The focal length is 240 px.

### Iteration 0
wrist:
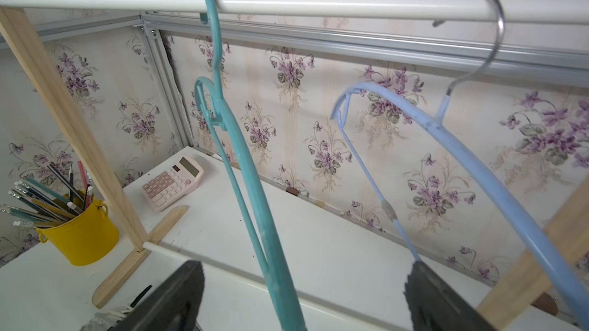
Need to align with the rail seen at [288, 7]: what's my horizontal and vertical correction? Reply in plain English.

Before approaching the rail seen at [288, 7], the arm must first move 1.0 cm to the left and 9.1 cm up.


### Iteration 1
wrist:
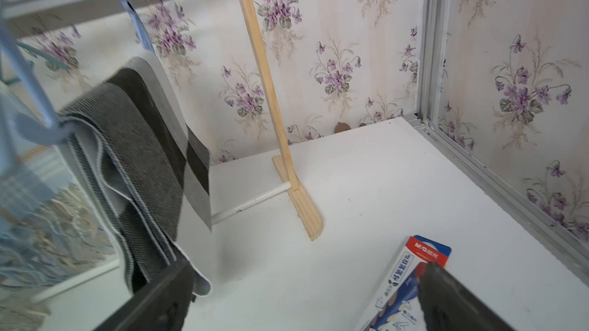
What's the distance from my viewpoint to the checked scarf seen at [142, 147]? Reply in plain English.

The distance from the camera to the checked scarf seen at [142, 147] is 22.3 cm.

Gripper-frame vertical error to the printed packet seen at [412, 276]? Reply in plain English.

The up/down offset of the printed packet seen at [412, 276] from the tool axis, in the gripper's own frame, is 17.7 cm down.

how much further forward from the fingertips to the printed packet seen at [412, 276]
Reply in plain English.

The remaining forward travel before the fingers are even with the printed packet seen at [412, 276] is 12.4 cm.


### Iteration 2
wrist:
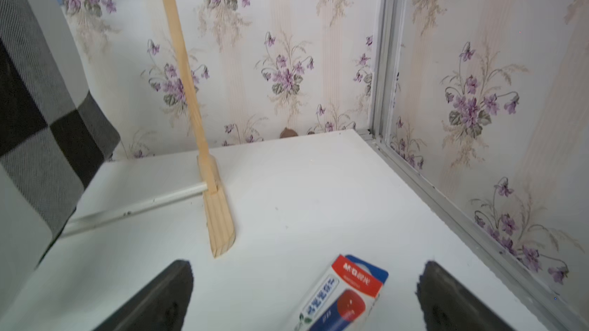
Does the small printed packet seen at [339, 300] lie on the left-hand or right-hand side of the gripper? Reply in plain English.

Relative to my fingers, the small printed packet seen at [339, 300] is on my right.

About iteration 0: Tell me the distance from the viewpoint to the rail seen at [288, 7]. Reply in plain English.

The rail seen at [288, 7] is at a depth of 17.1 cm.

